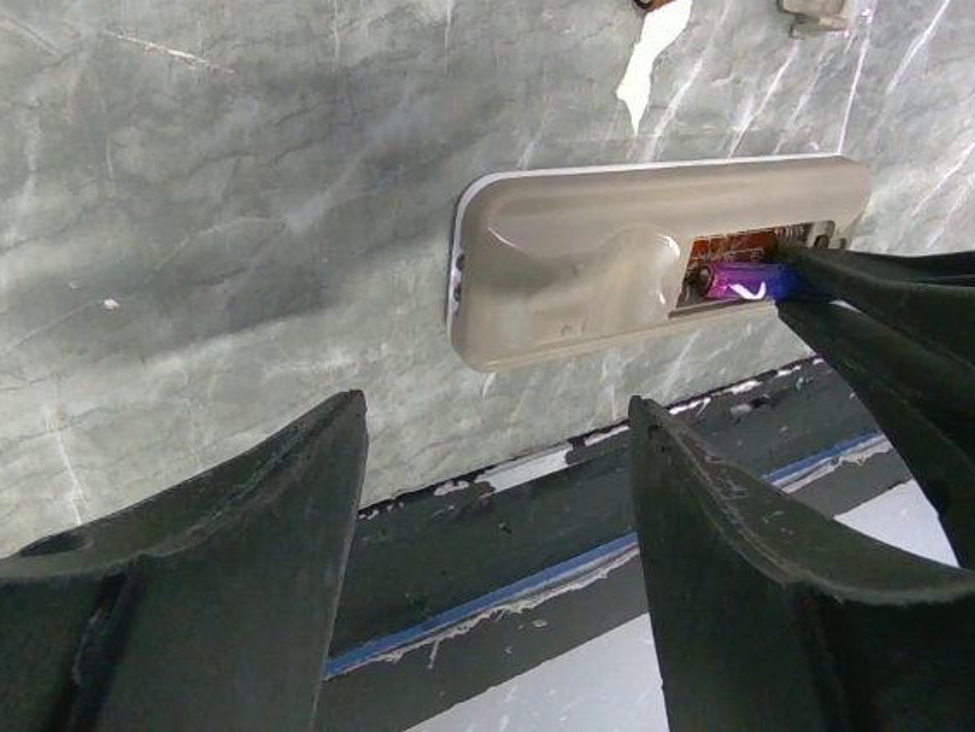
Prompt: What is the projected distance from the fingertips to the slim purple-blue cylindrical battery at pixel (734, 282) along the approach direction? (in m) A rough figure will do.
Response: 0.06 m

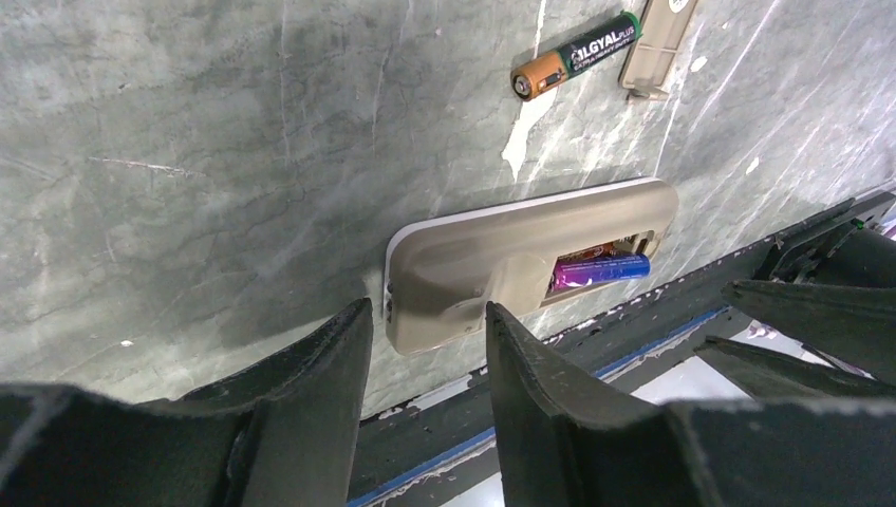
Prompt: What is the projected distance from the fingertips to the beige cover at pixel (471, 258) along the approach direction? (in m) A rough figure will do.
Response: 0.01 m

